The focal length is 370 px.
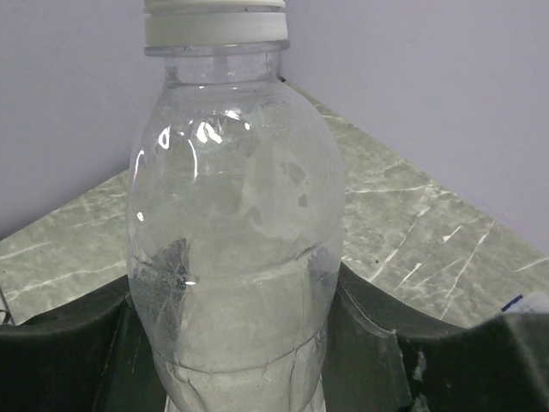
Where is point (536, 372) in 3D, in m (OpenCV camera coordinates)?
(0.022, 0.014, 0.032)

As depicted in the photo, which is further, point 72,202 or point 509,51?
point 72,202

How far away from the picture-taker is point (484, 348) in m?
0.04

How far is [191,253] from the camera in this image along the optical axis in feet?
0.25

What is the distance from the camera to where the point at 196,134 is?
7.8 cm

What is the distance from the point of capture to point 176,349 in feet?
0.27

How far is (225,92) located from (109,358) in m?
0.06

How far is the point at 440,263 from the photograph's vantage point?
598mm

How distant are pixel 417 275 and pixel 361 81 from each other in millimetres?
377

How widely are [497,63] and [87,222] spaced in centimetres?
69.8

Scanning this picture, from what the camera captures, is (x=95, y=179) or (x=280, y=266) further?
(x=95, y=179)

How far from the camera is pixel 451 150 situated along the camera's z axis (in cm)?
64.4

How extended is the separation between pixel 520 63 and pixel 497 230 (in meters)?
0.27

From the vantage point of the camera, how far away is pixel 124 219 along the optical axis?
2.169ft

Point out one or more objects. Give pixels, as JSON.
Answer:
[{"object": "clear bottle", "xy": [234, 258]}]

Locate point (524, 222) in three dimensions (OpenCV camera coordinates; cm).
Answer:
(40.0, 2.7, 60.5)

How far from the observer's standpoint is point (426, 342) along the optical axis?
0.04 metres

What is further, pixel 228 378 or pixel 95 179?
pixel 95 179
